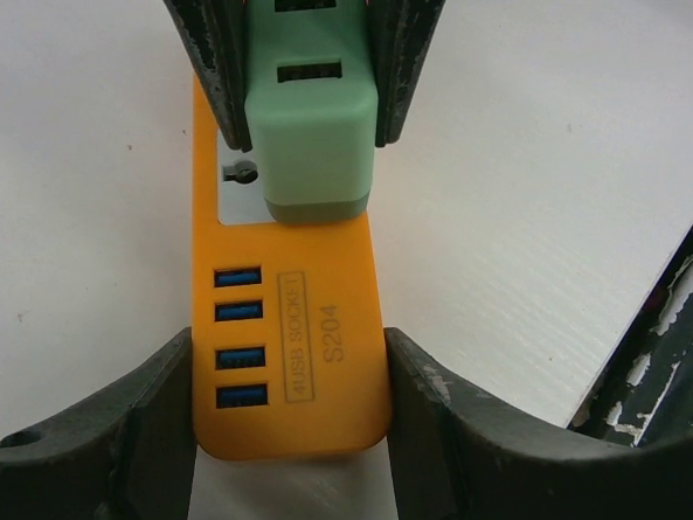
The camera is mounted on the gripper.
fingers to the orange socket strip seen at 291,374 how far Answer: 1 in.
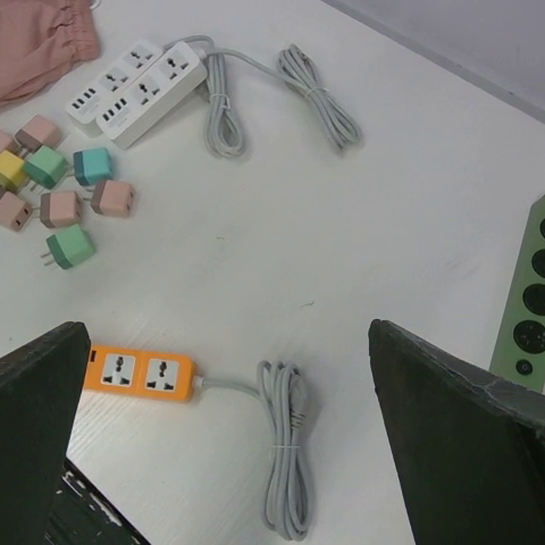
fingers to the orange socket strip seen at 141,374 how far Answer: 16 in.
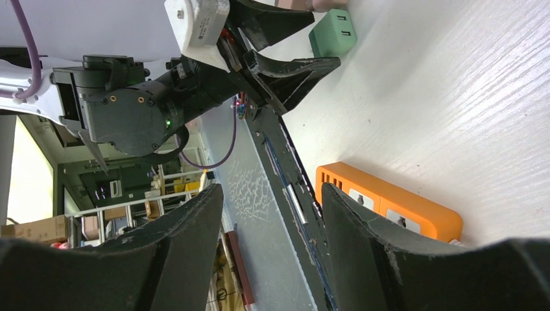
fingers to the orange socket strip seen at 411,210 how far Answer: 6 in.
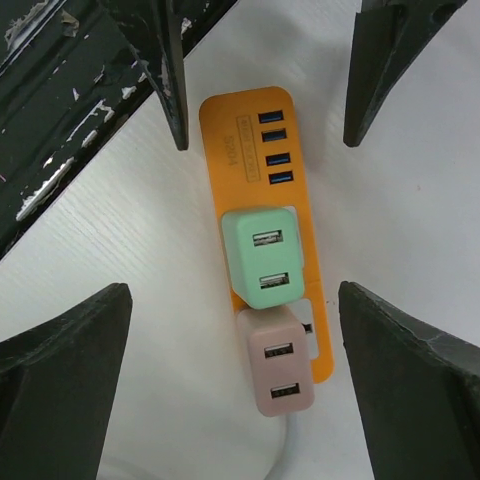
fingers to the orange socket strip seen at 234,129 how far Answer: 4 in.
